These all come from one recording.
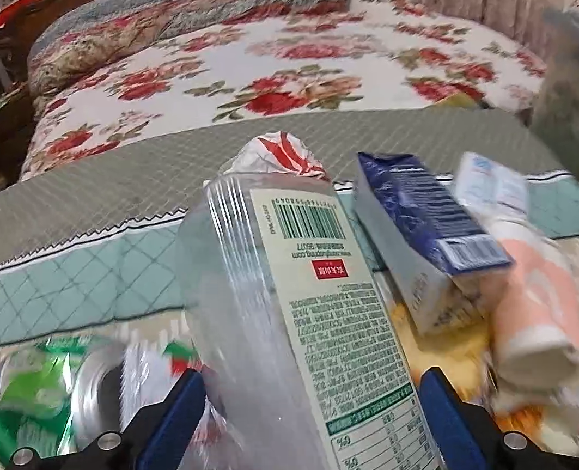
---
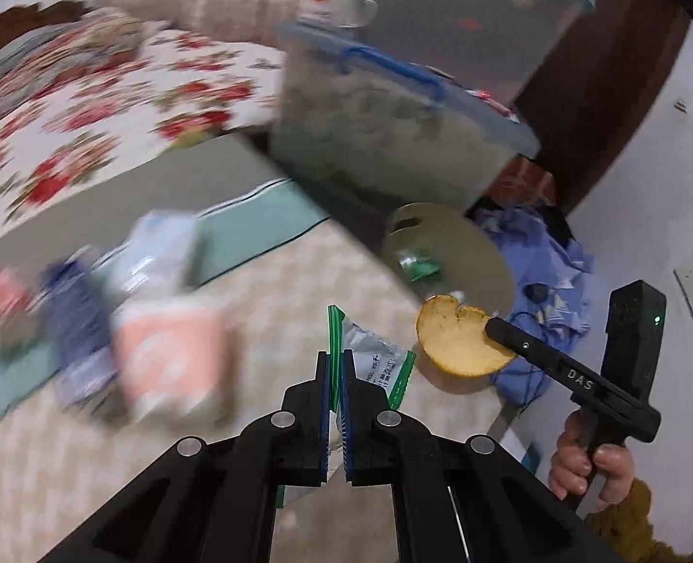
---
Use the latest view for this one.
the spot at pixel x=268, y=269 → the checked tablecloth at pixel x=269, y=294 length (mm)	30
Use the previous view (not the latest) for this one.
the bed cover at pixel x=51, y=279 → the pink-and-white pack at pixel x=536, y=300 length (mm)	330
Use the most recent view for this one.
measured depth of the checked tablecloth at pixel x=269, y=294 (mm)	255
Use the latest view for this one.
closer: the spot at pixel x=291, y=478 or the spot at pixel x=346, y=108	spot at pixel x=291, y=478
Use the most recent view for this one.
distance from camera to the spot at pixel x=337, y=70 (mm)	375
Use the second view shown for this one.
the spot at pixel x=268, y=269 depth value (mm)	273
